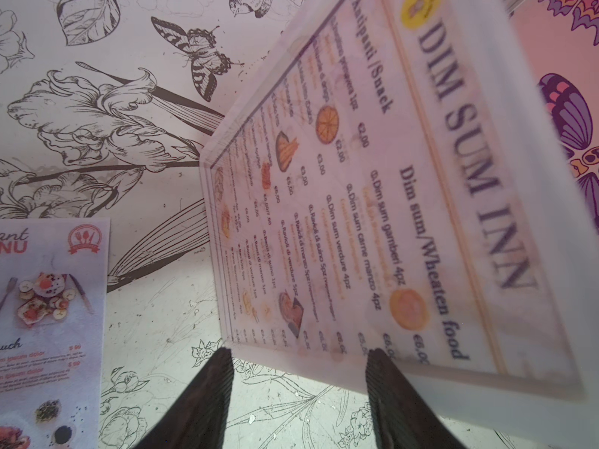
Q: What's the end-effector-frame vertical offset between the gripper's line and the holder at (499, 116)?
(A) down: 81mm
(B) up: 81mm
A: B
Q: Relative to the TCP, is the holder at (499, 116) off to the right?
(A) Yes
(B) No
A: A
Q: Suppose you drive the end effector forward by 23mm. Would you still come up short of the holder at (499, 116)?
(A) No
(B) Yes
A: A
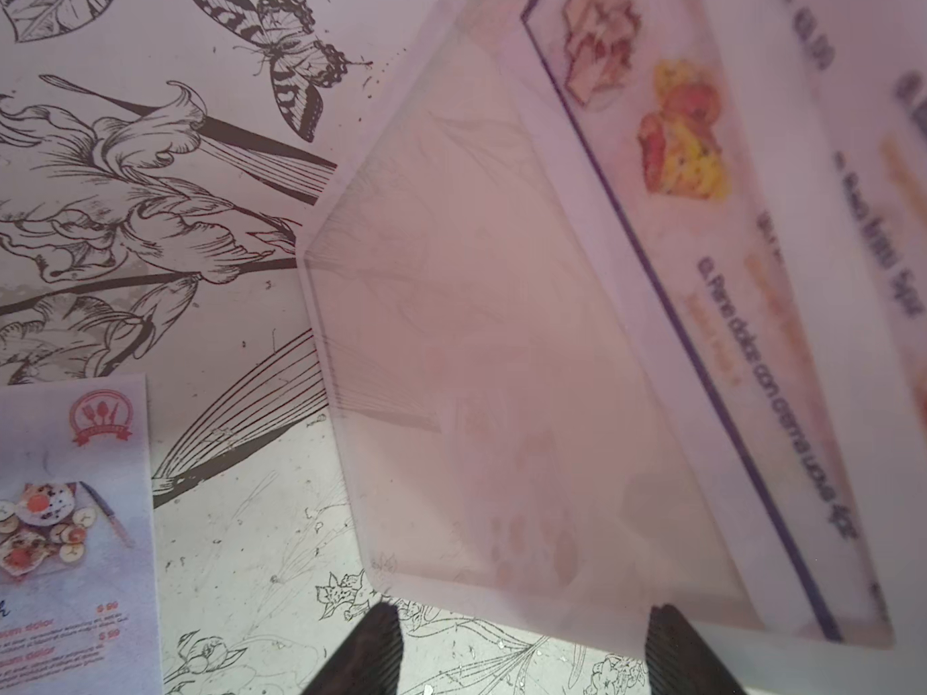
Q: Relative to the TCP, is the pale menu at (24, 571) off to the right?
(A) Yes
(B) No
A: B
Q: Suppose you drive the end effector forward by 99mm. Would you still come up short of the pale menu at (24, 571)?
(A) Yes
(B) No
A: B
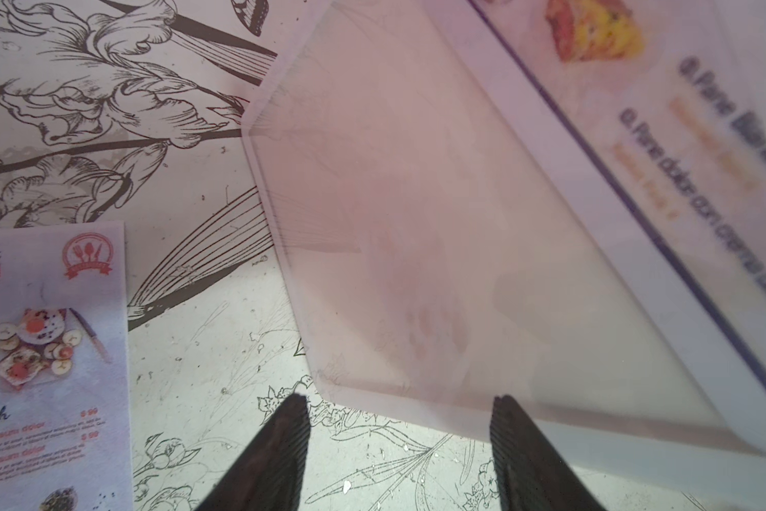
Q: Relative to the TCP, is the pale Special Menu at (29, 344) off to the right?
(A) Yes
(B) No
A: B
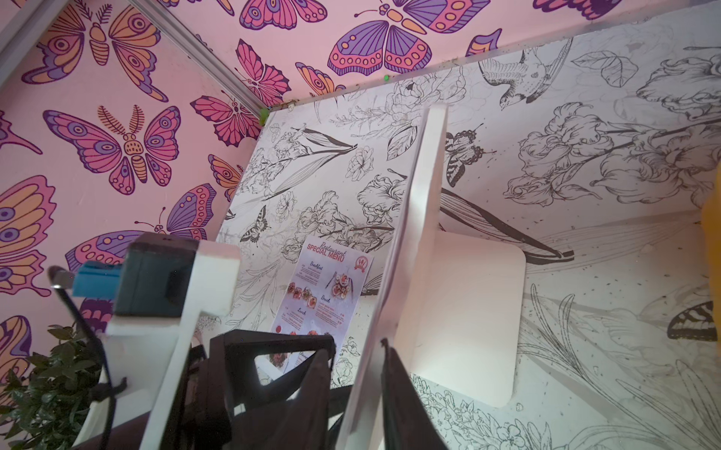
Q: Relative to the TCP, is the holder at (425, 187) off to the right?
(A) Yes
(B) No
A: A
